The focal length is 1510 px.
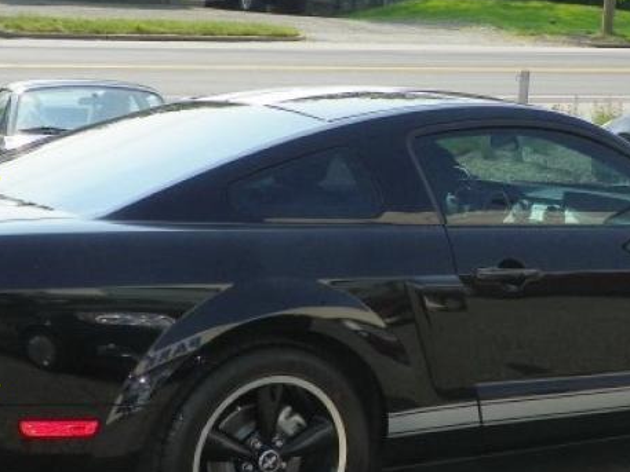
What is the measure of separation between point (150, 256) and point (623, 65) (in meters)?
31.4

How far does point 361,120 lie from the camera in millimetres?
5193

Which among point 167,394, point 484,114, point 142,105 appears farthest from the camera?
point 142,105

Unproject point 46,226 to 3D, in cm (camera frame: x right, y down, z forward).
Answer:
(-81, -3, 459)

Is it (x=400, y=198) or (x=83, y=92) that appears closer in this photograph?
(x=400, y=198)

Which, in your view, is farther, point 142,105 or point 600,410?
point 142,105

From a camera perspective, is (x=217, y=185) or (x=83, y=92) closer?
(x=217, y=185)

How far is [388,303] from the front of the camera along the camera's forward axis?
4907 mm

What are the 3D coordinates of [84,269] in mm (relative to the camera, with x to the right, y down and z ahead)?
(-675, 97, 4489)

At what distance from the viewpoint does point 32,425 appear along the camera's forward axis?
14.5ft

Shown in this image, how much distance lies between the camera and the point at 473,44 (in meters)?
41.7

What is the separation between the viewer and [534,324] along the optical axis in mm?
5210

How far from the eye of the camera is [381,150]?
5127 millimetres

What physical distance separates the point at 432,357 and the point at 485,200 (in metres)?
0.63

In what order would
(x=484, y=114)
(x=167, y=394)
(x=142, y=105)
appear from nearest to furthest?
(x=167, y=394) < (x=484, y=114) < (x=142, y=105)

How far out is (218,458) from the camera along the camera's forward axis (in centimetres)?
467

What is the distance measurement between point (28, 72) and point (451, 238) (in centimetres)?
2281

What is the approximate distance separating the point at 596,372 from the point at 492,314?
52cm

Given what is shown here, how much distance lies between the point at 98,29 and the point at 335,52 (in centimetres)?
626

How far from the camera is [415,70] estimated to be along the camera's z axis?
1210 inches

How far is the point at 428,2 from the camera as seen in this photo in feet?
179

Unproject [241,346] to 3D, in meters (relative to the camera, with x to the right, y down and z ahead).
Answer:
(-0.22, 0.34, 4.65)

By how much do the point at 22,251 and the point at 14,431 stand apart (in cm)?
52
